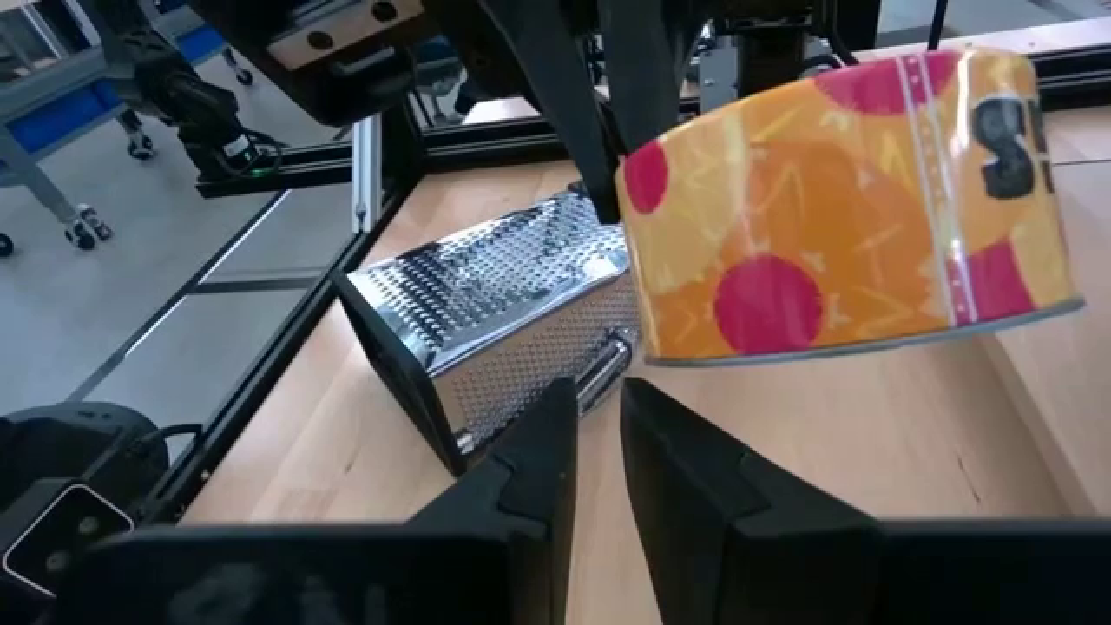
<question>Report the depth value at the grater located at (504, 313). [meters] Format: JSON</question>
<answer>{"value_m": 0.288}</answer>
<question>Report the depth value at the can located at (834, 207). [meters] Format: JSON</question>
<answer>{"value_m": 0.067}</answer>
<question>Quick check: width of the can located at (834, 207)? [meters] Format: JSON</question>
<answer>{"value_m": 0.033}</answer>
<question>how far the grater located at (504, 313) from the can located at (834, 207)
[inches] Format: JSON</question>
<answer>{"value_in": 9.0}</answer>
